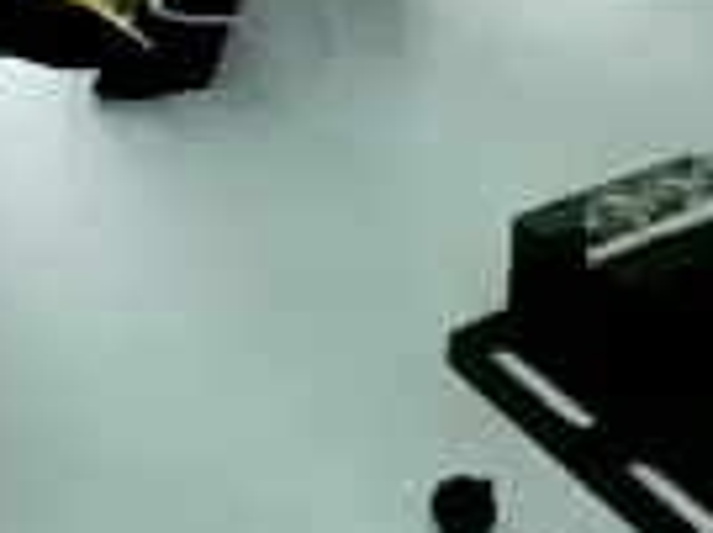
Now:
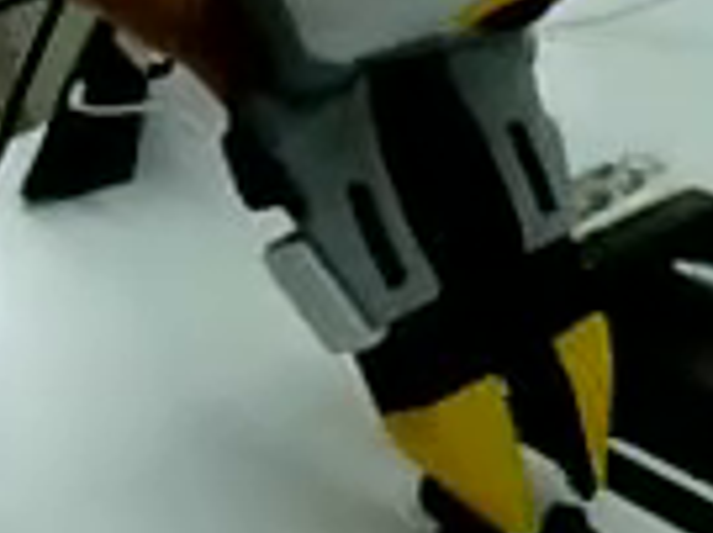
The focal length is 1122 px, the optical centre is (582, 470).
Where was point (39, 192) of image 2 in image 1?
[111, 91]
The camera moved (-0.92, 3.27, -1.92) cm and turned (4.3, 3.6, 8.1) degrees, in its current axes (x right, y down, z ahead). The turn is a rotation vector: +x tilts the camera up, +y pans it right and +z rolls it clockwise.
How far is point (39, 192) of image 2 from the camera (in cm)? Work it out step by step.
Match in image 1: (111, 91)
Lens distortion: too large to triangulate
Depth by eye ≈ 58.3 cm
